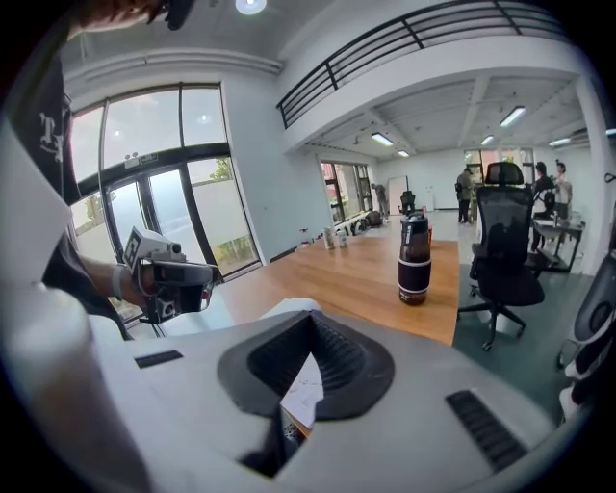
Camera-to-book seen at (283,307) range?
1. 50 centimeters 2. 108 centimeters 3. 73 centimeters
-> 1. 50 centimeters
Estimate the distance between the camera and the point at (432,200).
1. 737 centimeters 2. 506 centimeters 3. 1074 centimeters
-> 2. 506 centimeters
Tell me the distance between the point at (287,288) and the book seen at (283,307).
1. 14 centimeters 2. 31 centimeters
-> 1. 14 centimeters
